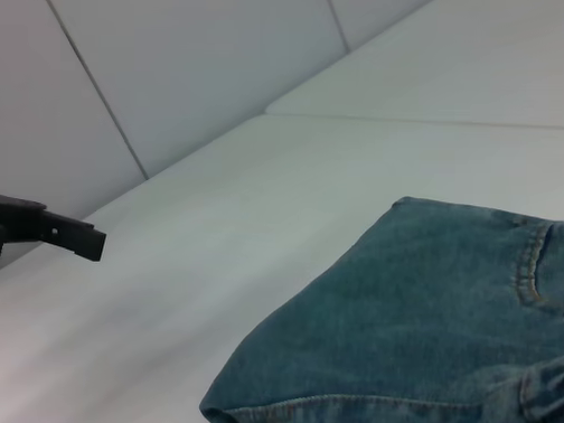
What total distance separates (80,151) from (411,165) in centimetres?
45.7

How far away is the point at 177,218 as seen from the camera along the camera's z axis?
0.789 meters

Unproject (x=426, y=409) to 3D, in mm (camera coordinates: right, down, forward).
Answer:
(76, 104, 361)

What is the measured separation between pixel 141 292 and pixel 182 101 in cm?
38.1

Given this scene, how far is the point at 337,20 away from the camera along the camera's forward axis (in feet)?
3.512

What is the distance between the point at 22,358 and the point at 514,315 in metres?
0.449

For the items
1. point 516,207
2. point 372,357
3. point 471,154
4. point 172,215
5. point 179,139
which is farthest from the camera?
point 179,139

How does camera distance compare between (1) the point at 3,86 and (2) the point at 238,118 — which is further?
(2) the point at 238,118

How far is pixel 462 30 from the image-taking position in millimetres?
975

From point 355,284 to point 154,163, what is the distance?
1.756ft

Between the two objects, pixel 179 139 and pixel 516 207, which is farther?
pixel 179 139

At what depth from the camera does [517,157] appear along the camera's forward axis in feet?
1.915

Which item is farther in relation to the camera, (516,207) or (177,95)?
(177,95)

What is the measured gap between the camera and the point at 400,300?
455mm

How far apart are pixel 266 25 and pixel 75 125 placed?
12.59 inches

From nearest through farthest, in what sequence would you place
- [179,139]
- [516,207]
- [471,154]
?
[516,207] → [471,154] → [179,139]

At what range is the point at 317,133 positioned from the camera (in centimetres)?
84.8

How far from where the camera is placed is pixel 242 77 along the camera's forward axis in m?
0.999

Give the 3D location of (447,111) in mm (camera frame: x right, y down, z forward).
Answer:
(180, -109, 738)

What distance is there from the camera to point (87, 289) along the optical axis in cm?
71.5

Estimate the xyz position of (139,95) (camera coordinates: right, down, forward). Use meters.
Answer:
(-0.193, -0.157, 0.916)

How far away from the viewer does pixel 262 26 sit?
997 mm
